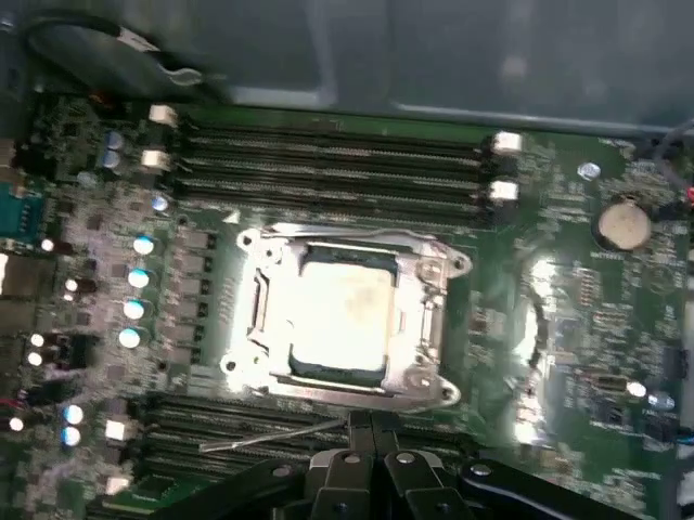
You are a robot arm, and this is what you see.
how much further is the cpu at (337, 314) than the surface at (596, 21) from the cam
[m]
0.060

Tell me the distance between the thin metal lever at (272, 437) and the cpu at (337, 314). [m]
0.061

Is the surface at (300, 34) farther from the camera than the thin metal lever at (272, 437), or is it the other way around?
thin metal lever at (272, 437)

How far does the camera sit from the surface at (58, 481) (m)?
0.194

